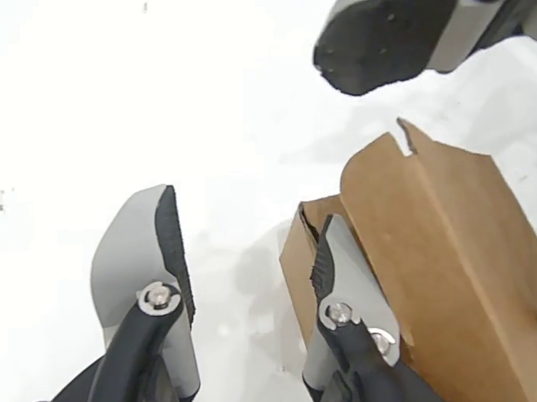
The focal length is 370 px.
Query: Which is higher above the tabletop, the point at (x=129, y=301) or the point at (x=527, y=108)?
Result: The point at (x=129, y=301).
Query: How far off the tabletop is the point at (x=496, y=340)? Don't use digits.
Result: One hundred twenty-three millimetres.
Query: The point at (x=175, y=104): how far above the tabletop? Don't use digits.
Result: Zero millimetres.
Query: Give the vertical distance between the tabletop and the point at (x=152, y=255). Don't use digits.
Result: One hundred twenty-seven millimetres.
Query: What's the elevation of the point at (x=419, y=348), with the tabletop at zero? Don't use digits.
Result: One hundred nine millimetres.
